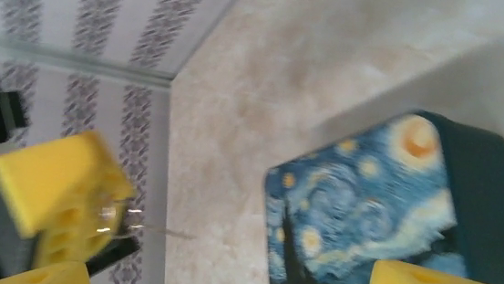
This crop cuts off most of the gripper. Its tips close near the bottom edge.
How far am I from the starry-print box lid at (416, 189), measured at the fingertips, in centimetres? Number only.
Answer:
15.0
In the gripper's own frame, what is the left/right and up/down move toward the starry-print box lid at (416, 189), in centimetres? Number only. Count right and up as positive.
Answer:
10.5, -3.8
